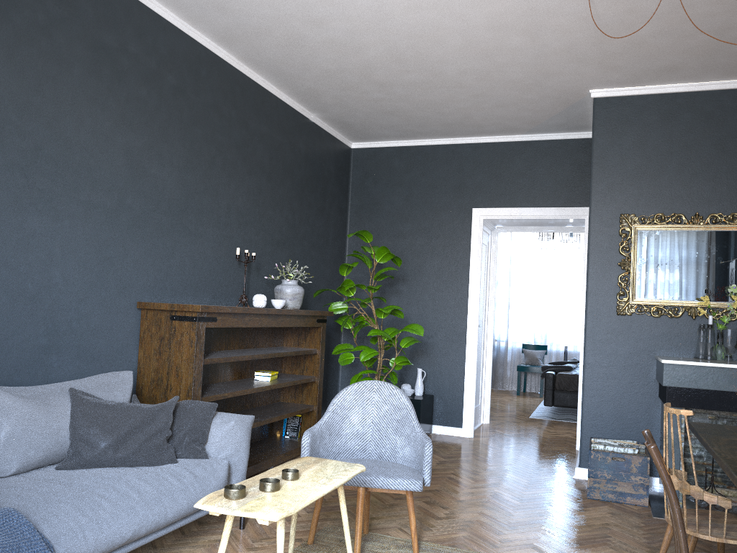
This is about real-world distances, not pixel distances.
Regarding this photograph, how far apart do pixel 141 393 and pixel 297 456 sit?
1.67 meters

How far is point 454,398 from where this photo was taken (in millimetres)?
6393

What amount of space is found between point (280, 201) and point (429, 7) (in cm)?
223

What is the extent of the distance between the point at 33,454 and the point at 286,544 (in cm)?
126

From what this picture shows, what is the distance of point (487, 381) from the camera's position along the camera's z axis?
7195 millimetres

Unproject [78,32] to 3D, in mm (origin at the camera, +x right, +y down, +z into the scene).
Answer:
(-1526, -1338, 3354)

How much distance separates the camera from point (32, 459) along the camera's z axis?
8.88ft

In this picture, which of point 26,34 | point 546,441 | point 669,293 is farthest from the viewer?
point 546,441

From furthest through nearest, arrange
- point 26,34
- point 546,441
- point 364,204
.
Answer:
point 364,204, point 546,441, point 26,34

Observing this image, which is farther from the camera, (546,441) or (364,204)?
(364,204)

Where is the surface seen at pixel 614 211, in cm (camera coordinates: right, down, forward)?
(189, -58, 490)

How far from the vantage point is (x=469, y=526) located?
3.61m

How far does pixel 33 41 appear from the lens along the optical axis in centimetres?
310

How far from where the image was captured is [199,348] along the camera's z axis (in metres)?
3.74

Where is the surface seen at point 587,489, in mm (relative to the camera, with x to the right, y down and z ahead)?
(1478, 1371, 4305)

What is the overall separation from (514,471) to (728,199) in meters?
2.57

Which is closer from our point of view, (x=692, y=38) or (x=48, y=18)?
(x=48, y=18)

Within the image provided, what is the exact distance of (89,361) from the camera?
3.51 m

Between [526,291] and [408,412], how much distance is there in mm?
7731

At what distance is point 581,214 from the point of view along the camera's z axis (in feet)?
19.8

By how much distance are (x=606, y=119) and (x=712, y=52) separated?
90cm

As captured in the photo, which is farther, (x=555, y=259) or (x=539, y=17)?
(x=555, y=259)

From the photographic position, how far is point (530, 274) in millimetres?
10662
